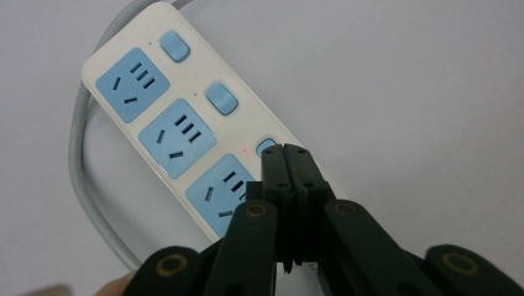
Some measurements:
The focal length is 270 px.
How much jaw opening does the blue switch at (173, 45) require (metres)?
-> 0.011 metres
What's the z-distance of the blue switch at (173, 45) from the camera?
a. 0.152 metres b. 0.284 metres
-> a
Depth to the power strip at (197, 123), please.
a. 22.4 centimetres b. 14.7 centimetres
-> b
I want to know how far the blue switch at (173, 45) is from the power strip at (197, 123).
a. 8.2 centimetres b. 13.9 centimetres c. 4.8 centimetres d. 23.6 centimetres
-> c
